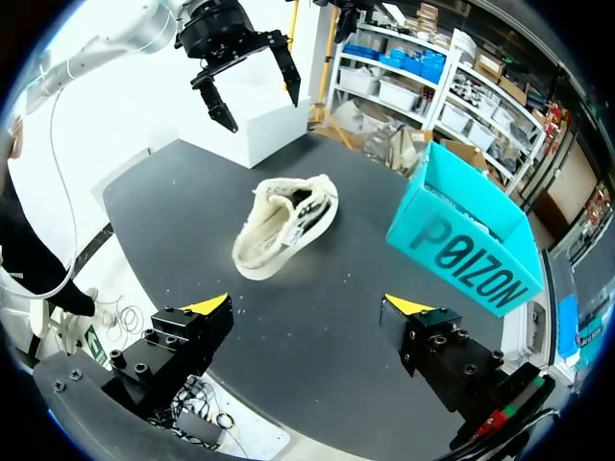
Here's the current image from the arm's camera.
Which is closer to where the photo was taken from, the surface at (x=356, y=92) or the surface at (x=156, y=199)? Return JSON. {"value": "surface at (x=156, y=199)"}
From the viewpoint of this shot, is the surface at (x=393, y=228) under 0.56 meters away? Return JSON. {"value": true}
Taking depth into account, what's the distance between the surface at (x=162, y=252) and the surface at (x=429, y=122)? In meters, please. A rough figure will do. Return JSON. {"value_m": 2.3}
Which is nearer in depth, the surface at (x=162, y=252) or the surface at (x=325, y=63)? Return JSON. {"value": "surface at (x=162, y=252)"}
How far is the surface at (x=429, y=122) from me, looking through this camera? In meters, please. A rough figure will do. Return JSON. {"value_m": 1.6}
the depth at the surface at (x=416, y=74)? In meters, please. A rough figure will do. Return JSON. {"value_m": 1.4}
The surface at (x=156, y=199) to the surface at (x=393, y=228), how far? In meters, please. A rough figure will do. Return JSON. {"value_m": 0.6}
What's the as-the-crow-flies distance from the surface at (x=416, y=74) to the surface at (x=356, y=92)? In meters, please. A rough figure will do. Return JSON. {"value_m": 0.7}
